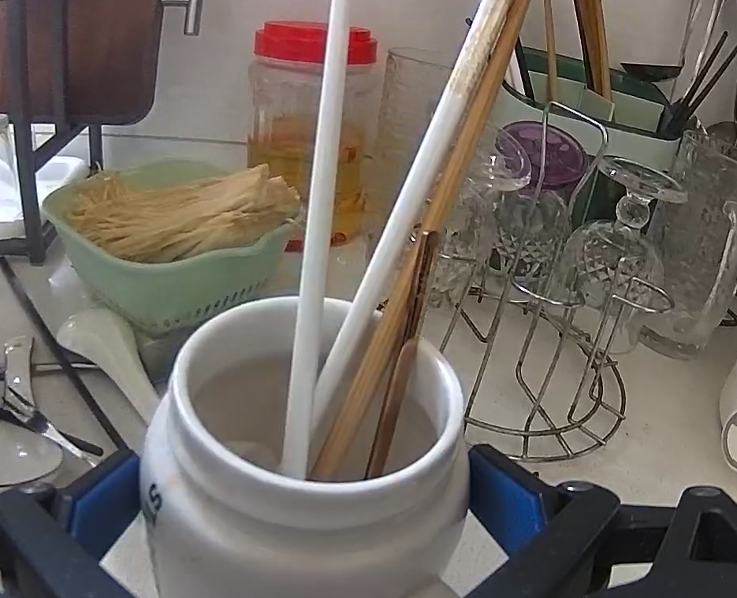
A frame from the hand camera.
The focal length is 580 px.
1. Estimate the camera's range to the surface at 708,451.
31.6 cm
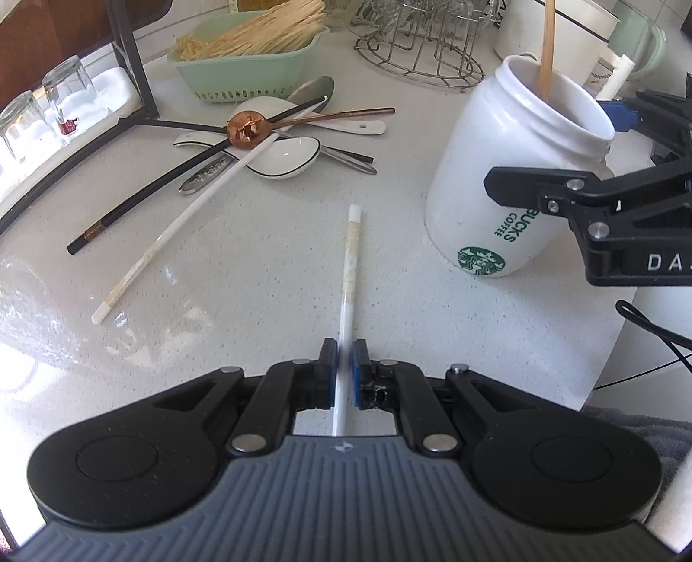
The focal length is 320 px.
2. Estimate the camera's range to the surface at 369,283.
19.7 cm
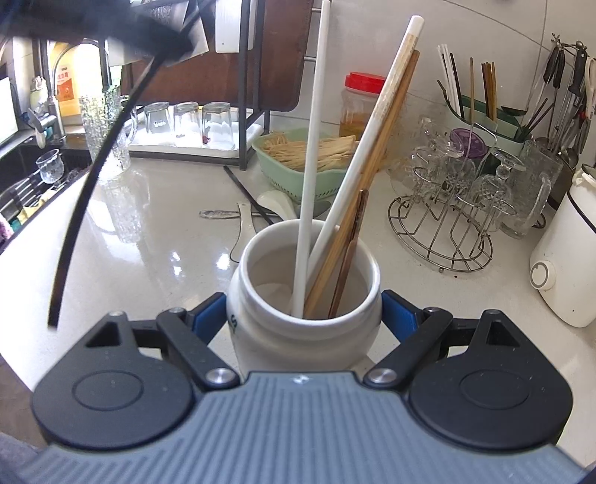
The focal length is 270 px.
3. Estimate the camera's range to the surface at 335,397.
4.8 cm
